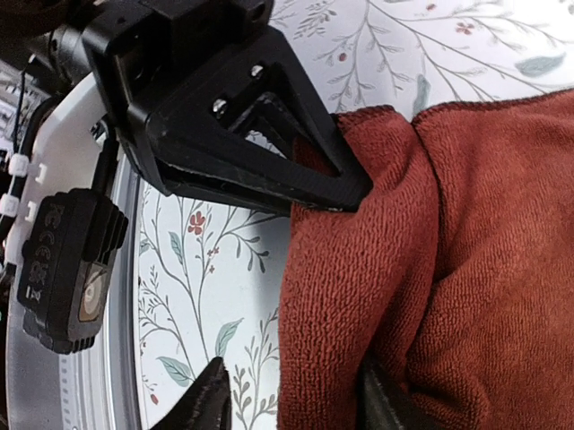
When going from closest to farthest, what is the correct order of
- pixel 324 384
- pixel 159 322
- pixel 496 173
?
pixel 324 384, pixel 496 173, pixel 159 322

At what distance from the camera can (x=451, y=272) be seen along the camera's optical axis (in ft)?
0.323

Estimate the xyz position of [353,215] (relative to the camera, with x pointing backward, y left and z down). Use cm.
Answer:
(-9.9, -2.2, 0.1)

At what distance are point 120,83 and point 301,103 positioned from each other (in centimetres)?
6.5

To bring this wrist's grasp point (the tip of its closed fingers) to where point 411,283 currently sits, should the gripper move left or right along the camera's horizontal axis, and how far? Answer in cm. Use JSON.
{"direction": "right", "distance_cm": 3.8}

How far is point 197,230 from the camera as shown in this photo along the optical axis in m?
0.186

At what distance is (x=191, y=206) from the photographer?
0.650 ft

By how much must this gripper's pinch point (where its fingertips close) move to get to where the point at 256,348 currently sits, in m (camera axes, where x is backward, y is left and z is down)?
(-0.044, 0.017, 0.013)

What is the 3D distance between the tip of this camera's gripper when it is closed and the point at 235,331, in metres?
0.061

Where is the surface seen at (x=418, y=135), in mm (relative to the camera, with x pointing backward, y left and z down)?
(-115, -53, -32)

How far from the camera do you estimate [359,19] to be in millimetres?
180

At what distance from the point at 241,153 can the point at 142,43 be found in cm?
4.8

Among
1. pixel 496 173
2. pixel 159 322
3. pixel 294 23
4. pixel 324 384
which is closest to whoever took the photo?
pixel 324 384

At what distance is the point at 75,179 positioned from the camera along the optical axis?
89 millimetres

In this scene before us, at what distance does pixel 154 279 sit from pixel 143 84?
0.145m

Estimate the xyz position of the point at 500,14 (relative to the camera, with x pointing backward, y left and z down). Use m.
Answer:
(-0.125, -0.126, -0.118)

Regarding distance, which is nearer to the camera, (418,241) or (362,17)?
(418,241)

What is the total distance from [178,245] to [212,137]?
12.0 centimetres

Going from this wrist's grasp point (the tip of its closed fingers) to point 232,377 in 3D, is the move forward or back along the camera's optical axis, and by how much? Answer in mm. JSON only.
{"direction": "forward", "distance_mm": 45}

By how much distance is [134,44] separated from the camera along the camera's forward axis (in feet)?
0.234

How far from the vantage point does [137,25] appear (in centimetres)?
6.7

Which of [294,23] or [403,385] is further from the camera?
[294,23]

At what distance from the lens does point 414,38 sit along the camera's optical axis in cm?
15.1

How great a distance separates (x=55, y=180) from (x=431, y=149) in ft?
0.451

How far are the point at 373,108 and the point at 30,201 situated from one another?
0.132m

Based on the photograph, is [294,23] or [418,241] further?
[294,23]

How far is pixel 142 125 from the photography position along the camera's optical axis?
8.6 cm
